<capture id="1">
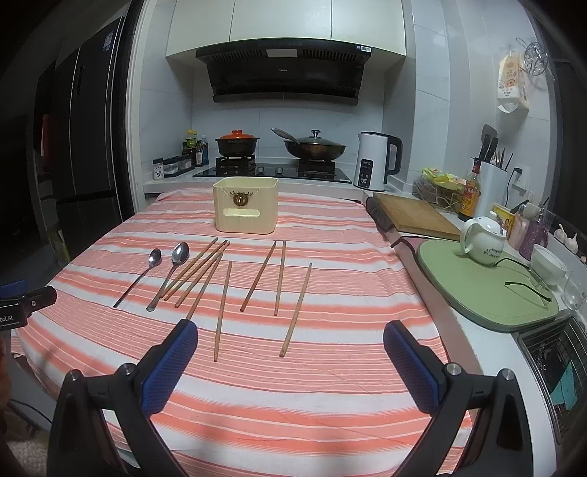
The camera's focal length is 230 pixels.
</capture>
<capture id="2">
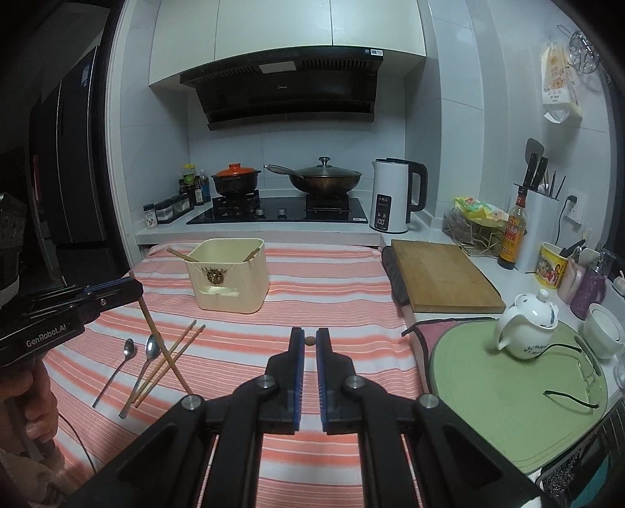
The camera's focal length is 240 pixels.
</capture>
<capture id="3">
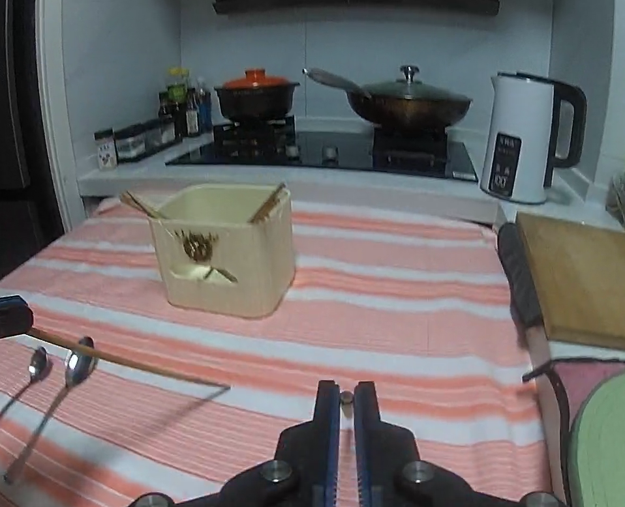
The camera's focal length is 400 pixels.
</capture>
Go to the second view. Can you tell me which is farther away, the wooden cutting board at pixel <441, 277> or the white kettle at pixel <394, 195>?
The white kettle
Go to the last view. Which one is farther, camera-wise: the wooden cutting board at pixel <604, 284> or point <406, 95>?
Point <406, 95>
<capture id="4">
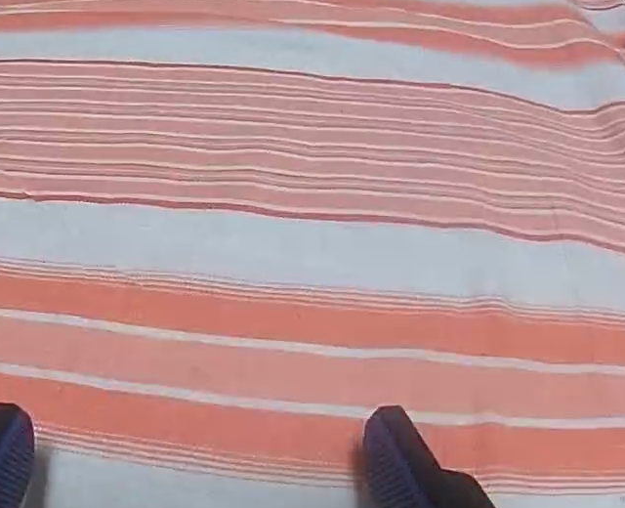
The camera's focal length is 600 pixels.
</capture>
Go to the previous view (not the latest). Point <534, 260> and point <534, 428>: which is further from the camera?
Point <534, 260>
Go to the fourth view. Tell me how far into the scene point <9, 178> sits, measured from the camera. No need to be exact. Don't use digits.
One hundred eighty-two millimetres
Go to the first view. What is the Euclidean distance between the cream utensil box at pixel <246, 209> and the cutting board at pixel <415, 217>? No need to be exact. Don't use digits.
Four hundred forty-seven millimetres
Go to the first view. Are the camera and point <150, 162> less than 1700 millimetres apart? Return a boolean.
True
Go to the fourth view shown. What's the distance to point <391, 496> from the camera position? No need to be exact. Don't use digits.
One hundred six millimetres
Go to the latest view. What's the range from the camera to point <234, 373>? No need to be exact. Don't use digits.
One hundred forty-five millimetres
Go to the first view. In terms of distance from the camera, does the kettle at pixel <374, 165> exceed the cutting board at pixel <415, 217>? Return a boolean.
True
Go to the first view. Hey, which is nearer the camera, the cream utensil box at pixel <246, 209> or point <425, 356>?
Point <425, 356>
